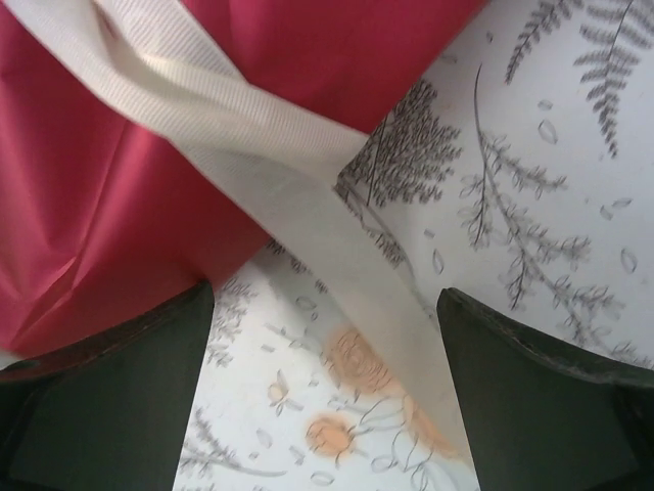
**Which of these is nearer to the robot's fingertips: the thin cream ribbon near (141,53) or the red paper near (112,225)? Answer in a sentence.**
Comparing distances from the fingertips to the thin cream ribbon and to the red paper, the shorter one belongs to the red paper.

